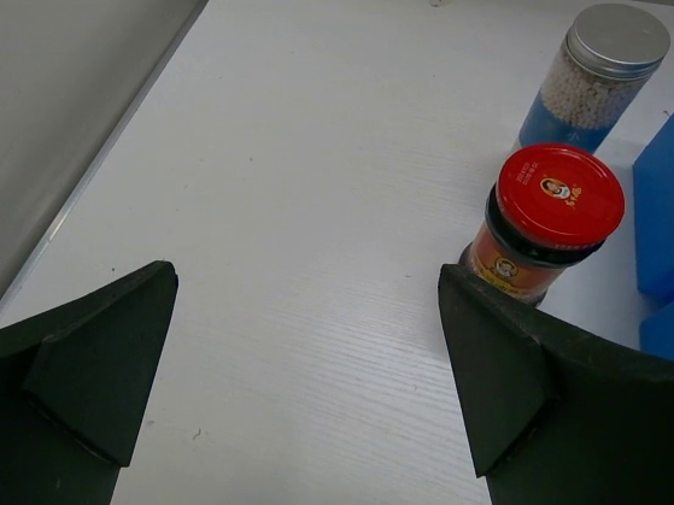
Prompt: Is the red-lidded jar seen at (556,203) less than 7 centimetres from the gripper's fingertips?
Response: no

